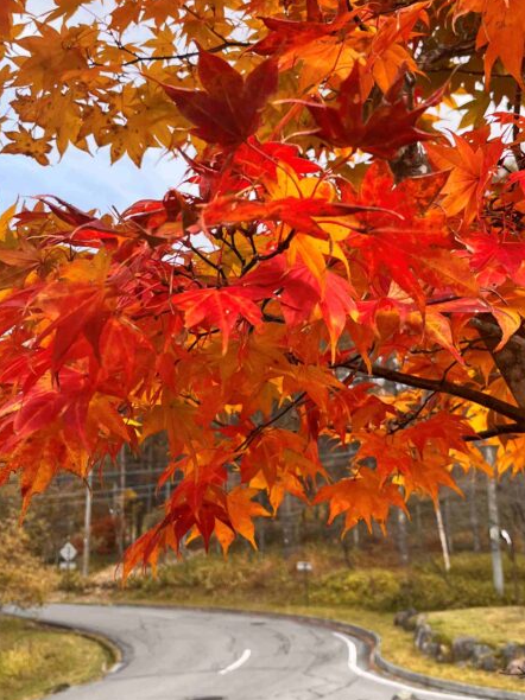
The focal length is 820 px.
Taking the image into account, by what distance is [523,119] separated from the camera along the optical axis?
1.49 metres

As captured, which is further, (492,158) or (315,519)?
(315,519)

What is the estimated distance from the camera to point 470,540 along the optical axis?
27429mm

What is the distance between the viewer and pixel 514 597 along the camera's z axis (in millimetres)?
19005

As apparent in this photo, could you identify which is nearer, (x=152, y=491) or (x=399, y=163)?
(x=399, y=163)

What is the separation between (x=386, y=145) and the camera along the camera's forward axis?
103 centimetres

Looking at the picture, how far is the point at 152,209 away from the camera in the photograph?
112 centimetres

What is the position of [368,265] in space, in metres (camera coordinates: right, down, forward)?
(0.16, -0.12, 1.19)

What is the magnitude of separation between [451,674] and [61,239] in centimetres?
1282

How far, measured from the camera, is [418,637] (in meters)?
15.3

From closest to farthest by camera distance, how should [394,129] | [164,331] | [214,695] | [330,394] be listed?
[394,129] < [164,331] < [330,394] < [214,695]

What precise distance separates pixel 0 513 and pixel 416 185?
68.2ft

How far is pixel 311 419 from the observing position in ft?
6.18

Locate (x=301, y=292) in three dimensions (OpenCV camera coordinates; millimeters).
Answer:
(48, -72, 1011)

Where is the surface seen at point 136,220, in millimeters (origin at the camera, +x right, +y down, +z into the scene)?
(-156, -162, 1019)

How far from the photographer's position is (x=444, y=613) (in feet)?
55.9

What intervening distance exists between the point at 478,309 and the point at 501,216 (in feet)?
2.00

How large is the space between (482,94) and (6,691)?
17174 mm

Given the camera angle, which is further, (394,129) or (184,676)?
(184,676)

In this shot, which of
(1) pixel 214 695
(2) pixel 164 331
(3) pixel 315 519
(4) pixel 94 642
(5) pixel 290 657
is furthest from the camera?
(3) pixel 315 519

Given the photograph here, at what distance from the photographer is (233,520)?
199cm

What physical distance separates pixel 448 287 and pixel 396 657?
1437 cm

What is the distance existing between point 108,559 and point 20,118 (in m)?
38.0
